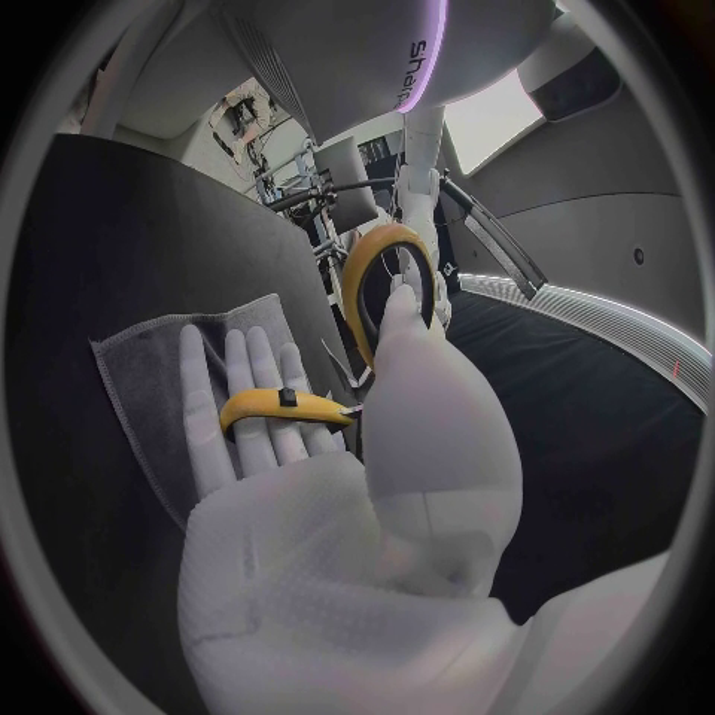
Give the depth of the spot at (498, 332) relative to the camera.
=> Around 4.5 feet.
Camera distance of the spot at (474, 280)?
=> It's roughly 6.7 feet from the lens.
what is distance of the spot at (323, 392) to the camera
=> Roughly 1.6 feet from the viewpoint.
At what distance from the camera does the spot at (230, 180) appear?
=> That's 4.8 feet.
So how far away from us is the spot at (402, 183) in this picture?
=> About 1.5 feet.
